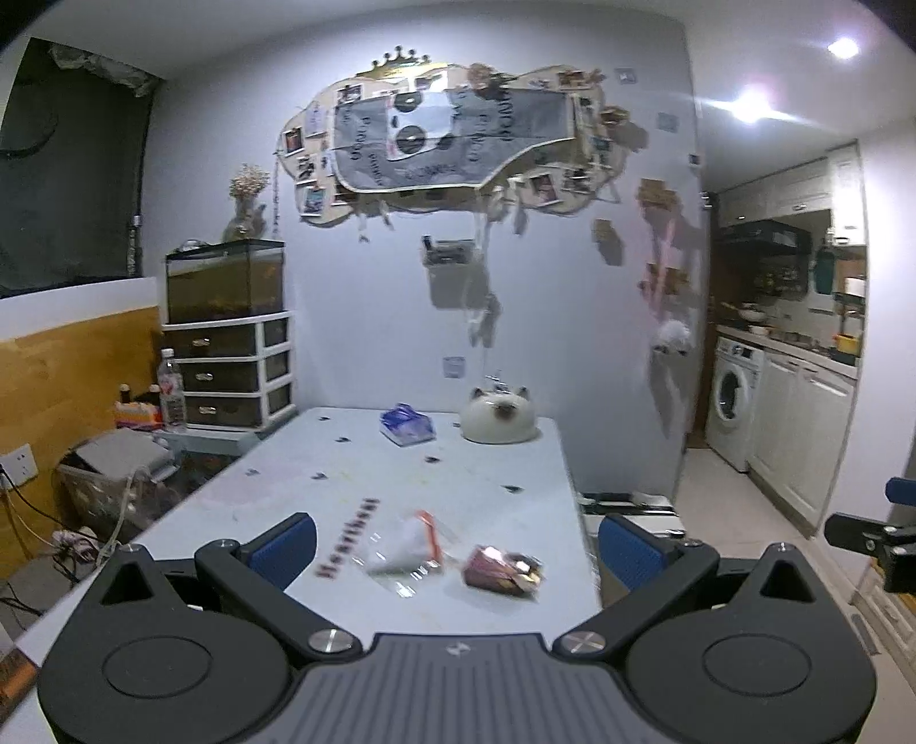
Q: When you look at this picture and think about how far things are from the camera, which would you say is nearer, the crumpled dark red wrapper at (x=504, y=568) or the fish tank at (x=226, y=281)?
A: the crumpled dark red wrapper
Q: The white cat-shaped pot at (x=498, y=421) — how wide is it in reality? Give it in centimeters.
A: roughly 17.3 cm
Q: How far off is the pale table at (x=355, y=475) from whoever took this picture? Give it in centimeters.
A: roughly 80.7 cm
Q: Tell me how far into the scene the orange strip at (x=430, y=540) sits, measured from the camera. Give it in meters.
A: roughly 0.539 m
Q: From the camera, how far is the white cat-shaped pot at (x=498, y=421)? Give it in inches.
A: roughly 36.9 in
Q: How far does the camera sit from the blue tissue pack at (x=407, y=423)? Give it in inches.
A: roughly 37.0 in
